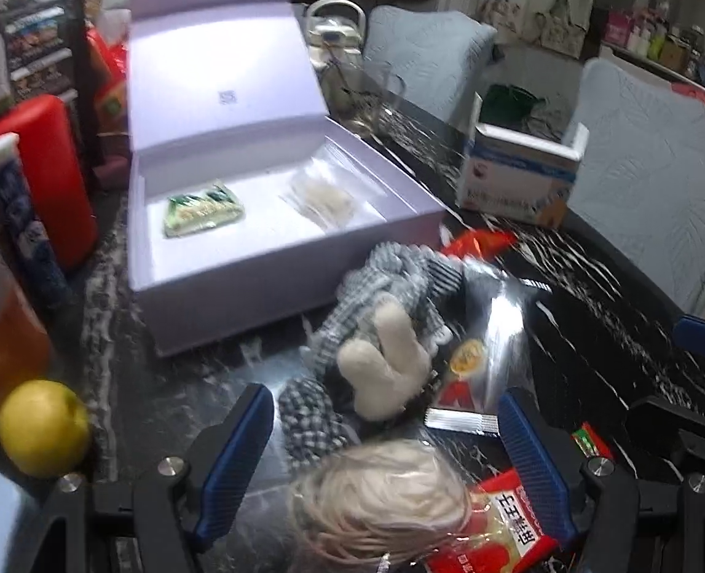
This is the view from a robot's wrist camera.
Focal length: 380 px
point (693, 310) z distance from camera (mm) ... 421
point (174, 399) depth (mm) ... 206
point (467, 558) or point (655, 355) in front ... point (467, 558)
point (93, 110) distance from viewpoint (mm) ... 320
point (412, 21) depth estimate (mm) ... 750
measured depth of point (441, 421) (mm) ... 200
